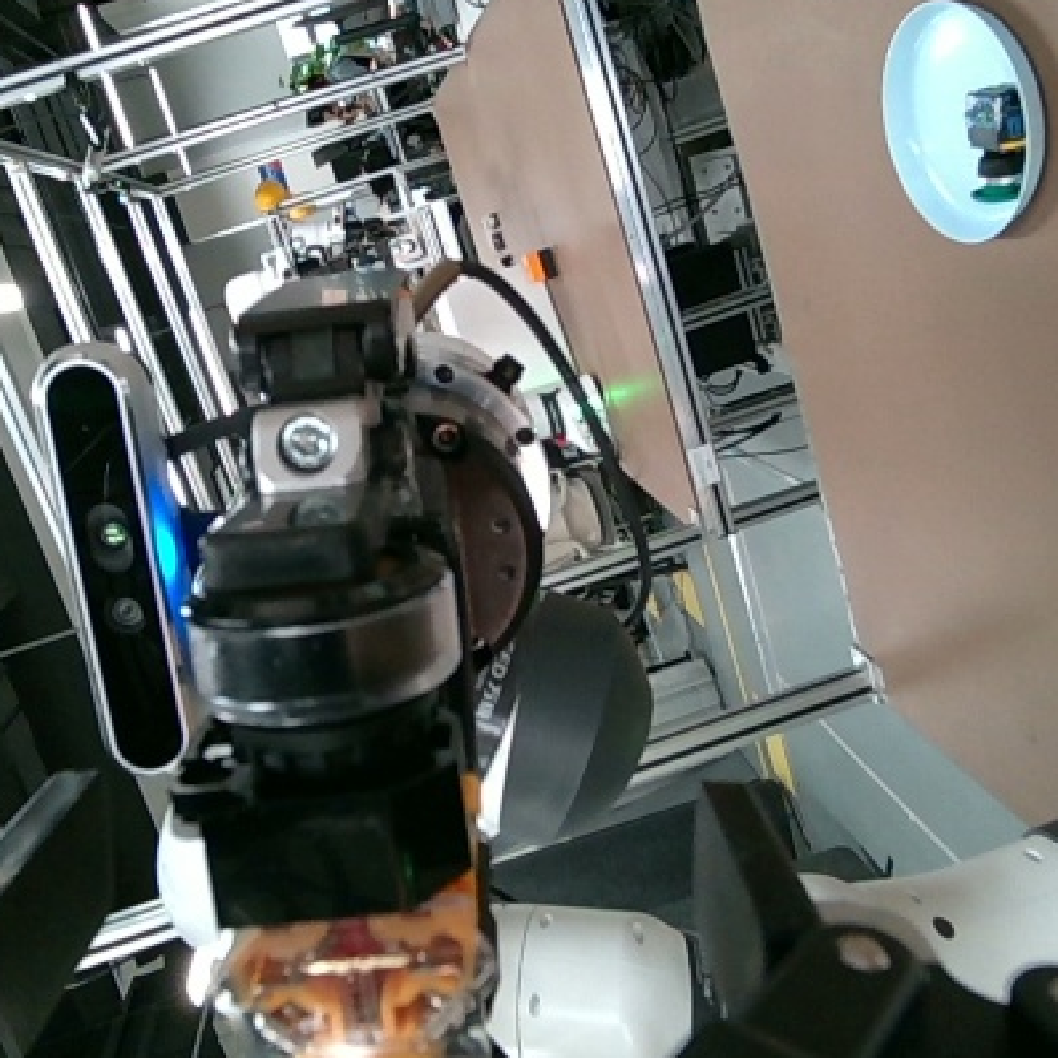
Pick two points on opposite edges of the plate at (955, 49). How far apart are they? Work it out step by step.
Actual size ~ 17.7 cm
Edges: (963, 3), (963, 240)
Apparent size = 240 - 3 = 237 px
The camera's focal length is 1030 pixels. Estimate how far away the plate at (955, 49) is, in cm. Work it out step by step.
Depth = focal length * actual size / apparent size = 1030 * 17.7 / 237 = 76.9 cm
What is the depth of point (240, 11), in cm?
176.5
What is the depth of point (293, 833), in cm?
21.9
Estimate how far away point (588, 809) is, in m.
0.491
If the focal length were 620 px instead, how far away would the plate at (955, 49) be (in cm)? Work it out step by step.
Depth = focal length * actual size / apparent size = 620 * 17.7 / 237 = 46.3 cm
